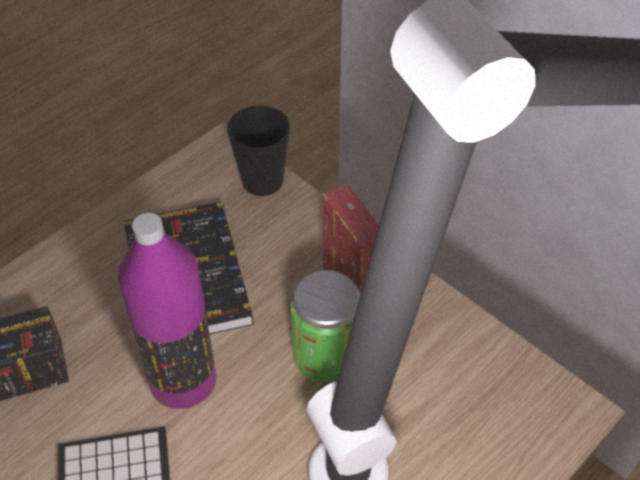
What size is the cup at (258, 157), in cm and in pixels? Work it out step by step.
Actual size ≈ 13.5 cm
Endpoints: (258, 105), (258, 195)
Size in pixels = 195 - 105 = 90 px
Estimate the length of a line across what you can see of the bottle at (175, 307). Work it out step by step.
Actual size ≈ 8.4 cm
Endpoints: (130, 321), (203, 300)
Size in pixels = √((203 - 130)² + (321 - 300)²) = 76 px
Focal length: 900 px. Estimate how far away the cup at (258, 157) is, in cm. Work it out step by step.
Distance from the camera = focal length × actual size / size in pixels = 900 × 13.5 / 90 = 135.0 cm
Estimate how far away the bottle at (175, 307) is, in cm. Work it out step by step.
Distance from the camera = focal length × actual size / size in pixels = 900 × 8.4 / 76 = 99.5 cm
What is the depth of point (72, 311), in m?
1.24
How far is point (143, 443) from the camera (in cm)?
109.7
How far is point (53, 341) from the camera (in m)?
1.11
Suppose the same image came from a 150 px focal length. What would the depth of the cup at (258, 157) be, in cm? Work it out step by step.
Distance from the camera = focal length × actual size / size in pixels = 150 × 13.5 / 90 = 22.5 cm
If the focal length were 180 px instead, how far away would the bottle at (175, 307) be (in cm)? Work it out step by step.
Distance from the camera = focal length × actual size / size in pixels = 180 × 8.4 / 76 = 19.9 cm
